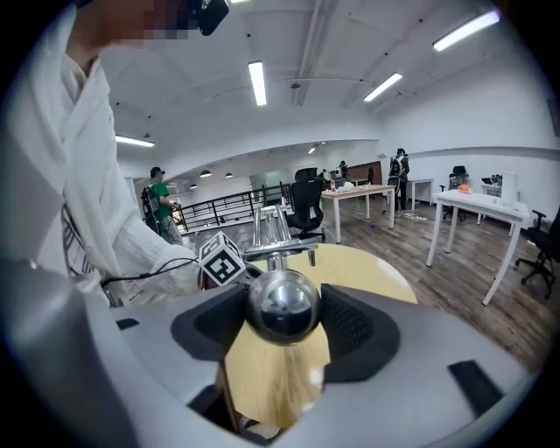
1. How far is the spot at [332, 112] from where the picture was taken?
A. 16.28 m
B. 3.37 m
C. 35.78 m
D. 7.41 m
B. 3.37 m
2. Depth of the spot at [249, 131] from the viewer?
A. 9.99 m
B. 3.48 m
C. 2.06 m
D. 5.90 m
B. 3.48 m
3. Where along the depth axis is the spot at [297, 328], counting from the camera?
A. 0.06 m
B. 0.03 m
A. 0.06 m
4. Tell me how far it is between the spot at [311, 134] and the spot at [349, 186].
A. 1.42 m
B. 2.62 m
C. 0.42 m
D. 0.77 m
B. 2.62 m
